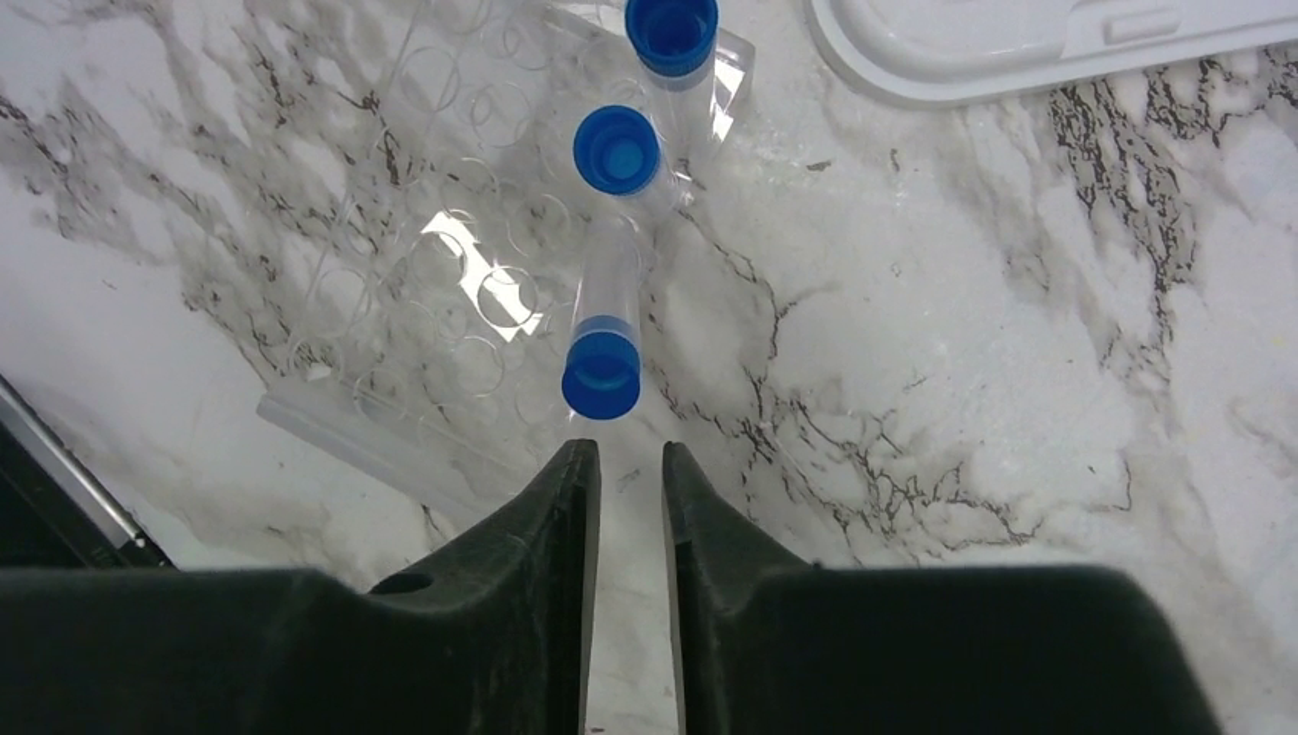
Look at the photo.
Question: What's the depth of the white lid at <931, 52> in this frame, in mm?
Answer: 156

Question: How wide is the small blue cap at <614, 144> from the gripper's point of view, in mm?
Answer: 13

